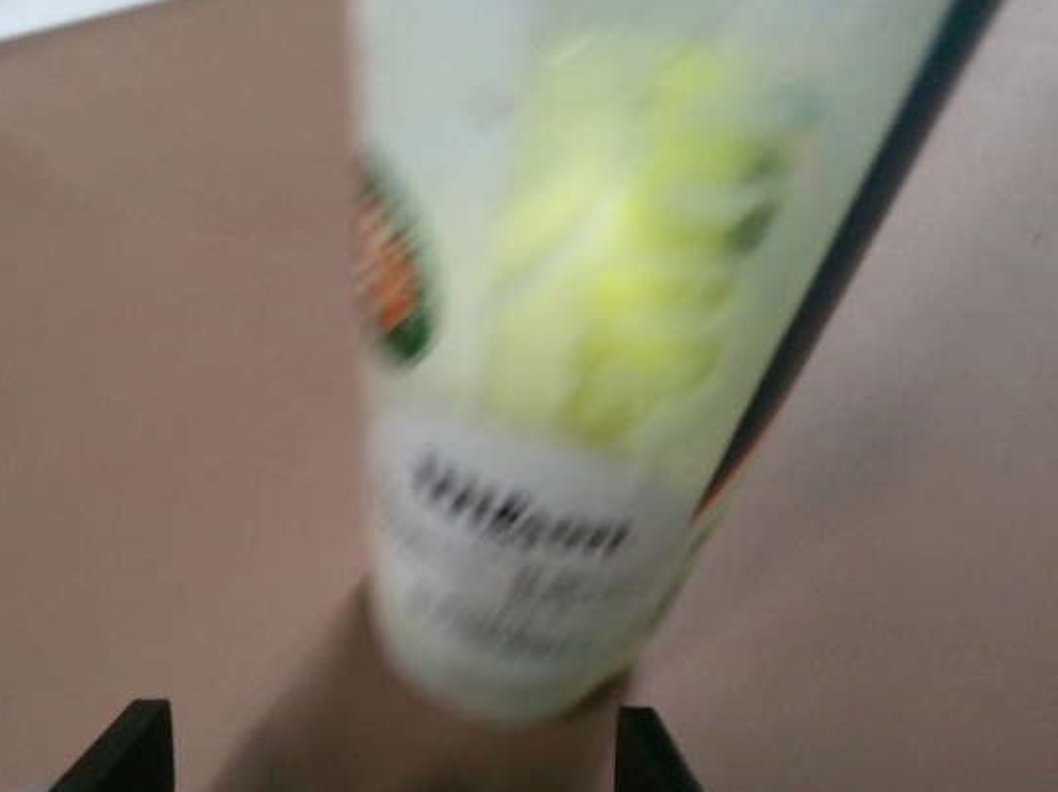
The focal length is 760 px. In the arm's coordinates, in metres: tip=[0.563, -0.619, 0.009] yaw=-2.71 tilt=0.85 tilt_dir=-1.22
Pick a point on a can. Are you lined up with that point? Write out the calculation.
Can: pixel (595, 383)
Spot straight below the gripper: (394, 769)
Offset right in the image: about 0.025 m
Offset up in the image: about 0.011 m
Image right, in the arm's axes = (cos(yaw), sin(yaw)) = (cos(-2.71), sin(-2.71)) = (-0.908, -0.418)
Image up, in the arm's axes = (-sin(yaw), cos(yaw)) = (0.418, -0.908)
Move = offset right * image right + offset up * image up = 0.025 * (-0.908, -0.418) + 0.011 * (0.418, -0.908) = (-0.018, -0.020) m
Goal = tip + move = (0.563, -0.619) + (-0.018, -0.020) = (0.545, -0.639) m
Length of the move = sqrt((-0.018)^2 + (-0.020)^2) = 0.027 m
Lined up (within 0.02 m)? 0.027 >= 0.02, so no
